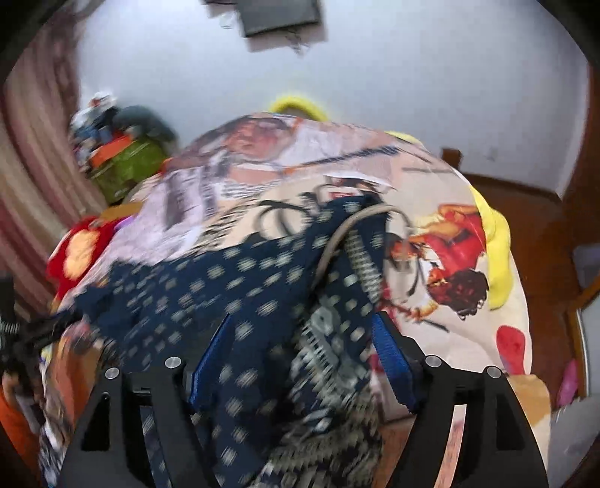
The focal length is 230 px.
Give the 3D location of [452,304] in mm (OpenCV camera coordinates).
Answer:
(168, 57, 213)

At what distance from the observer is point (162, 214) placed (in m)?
0.450

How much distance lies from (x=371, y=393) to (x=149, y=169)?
1.706m

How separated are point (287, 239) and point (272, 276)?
0.044 metres

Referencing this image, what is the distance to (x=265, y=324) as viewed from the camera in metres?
0.169

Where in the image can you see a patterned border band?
[364,259]

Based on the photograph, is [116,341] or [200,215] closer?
[116,341]

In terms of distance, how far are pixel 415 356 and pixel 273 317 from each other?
0.118 meters

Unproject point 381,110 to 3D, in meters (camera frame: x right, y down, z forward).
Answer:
(0.434, -0.786, 1.037)

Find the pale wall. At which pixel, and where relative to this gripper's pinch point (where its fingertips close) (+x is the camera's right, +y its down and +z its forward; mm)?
(413,75), offset (574, -960, 694)

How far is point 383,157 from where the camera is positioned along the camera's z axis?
1.266ft

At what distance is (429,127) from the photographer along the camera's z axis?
1036mm

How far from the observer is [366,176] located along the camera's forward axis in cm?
34.5

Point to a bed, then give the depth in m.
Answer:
(469, 195), 0.294 m

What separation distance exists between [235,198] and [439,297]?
39.6 centimetres

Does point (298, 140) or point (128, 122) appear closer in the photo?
point (298, 140)

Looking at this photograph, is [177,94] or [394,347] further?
[177,94]

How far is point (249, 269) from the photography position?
0.206 meters

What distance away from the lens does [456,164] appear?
57.3 centimetres

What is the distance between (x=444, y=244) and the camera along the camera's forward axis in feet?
0.840
